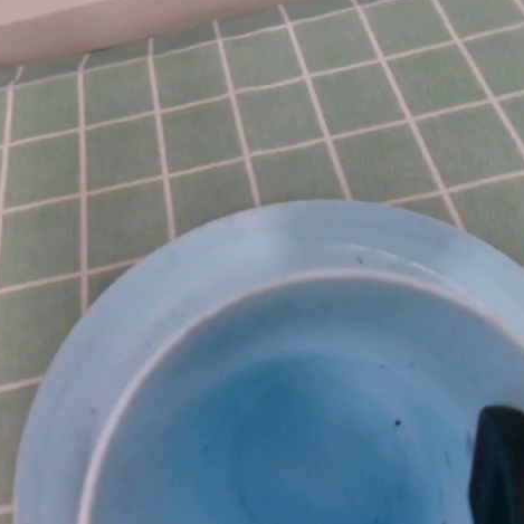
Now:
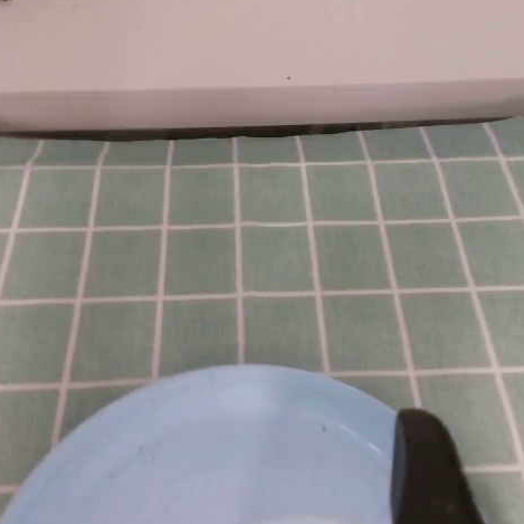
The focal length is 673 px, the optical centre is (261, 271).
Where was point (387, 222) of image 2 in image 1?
[388, 58]
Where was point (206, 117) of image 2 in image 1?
[183, 13]
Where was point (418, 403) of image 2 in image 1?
[457, 218]
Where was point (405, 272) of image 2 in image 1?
[416, 99]
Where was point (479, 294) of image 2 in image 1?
[501, 103]
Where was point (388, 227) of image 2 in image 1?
[390, 62]
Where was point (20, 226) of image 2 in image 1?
[12, 140]
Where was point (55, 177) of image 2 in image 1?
[38, 90]
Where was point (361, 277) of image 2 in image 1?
[371, 114]
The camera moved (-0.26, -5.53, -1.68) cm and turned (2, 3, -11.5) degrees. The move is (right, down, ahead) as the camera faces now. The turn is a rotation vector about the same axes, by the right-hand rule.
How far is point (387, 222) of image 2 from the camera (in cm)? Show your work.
In image 1: (388, 58)
Lens distortion: small
Without the rotation = (388, 58) rotated by (-2, -3, 11.5) degrees = (388, 111)
Shift in y = 111 - 222 = -111 px
Pixels from centre = 111 - 271 = -160 px
Depth = (focal length * move down - pixels from centre * move ahead) / shift = (673 * (-5.53) - (-160) * (-1.68)) / (-111) = (-3721.69 - 268.8) / (-111) = -3990.49 / (-111) = 36.0 cm
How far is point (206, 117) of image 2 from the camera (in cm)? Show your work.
In image 1: (183, 13)
Lens distortion: small
Without the rotation = (183, 13) rotated by (-2, -3, 11.5) degrees = (199, 24)
Shift in y = 24 - 117 = -93 px
Pixels from centre = 24 - 271 = -247 px
Depth = (focal length * move down - pixels from centre * move ahead) / shift = (673 * (-5.53) - (-247) * (-1.68)) / (-93) = (-3721.69 - 414.96) / (-93) = -4136.65 / (-93) = 44.5 cm
